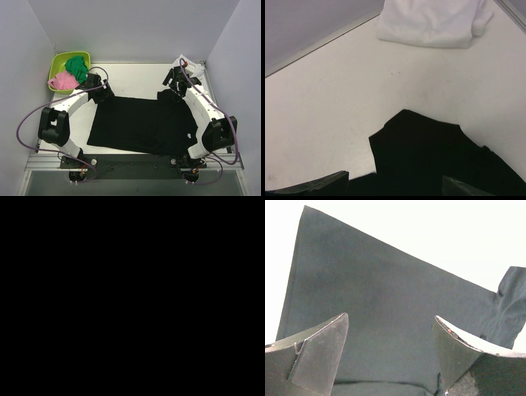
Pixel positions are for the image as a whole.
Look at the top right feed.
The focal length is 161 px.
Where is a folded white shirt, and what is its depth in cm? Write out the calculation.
Position in the image: (428, 20)
Endpoints: (376, 24), (486, 24)
Size in pixels = 486 - 376 = 110 px
Actual size: about 22.5 cm
Depth = focal length * actual size / size in pixels = 161 * 22.5 / 110 = 32.9 cm
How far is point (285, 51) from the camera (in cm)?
40.0
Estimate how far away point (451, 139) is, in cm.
28.4
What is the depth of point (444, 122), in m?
0.293
